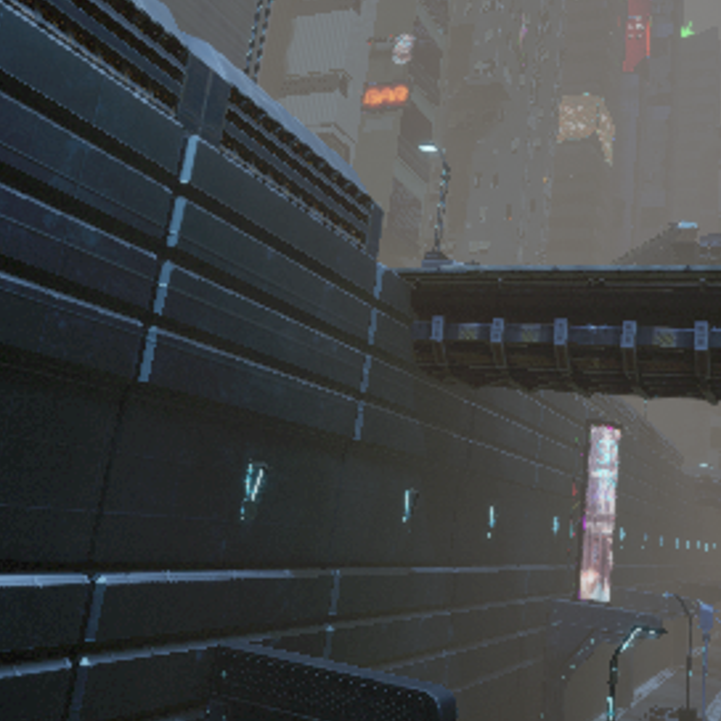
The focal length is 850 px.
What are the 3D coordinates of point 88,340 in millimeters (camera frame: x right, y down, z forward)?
(-3237, -295, 10521)

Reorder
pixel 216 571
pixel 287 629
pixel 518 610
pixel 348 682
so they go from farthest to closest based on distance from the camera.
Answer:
pixel 518 610
pixel 287 629
pixel 216 571
pixel 348 682

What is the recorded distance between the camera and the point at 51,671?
1041cm

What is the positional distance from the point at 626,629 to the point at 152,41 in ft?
75.7

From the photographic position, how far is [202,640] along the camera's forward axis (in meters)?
13.0

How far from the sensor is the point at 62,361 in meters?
10.2

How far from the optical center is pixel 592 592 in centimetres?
3250

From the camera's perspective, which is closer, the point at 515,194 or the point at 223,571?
the point at 223,571

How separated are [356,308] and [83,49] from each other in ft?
23.5

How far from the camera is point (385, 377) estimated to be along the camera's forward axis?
17.5m

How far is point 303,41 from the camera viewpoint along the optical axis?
5546 centimetres

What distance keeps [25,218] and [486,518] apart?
16832 mm

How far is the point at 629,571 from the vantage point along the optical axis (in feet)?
133

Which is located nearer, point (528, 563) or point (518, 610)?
point (518, 610)

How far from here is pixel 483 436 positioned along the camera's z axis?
22615 millimetres

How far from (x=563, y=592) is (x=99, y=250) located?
24.9 m

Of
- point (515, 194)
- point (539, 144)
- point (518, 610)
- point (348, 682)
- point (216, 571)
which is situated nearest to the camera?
point (348, 682)

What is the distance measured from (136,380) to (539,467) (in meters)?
18.2

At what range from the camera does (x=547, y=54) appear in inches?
3006

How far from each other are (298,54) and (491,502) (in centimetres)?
4062

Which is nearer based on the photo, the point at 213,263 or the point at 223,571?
the point at 213,263

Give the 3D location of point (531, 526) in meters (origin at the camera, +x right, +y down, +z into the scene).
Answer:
(5.55, 5.16, 27.33)

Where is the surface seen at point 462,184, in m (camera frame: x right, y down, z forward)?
(9.54, -16.38, 75.99)
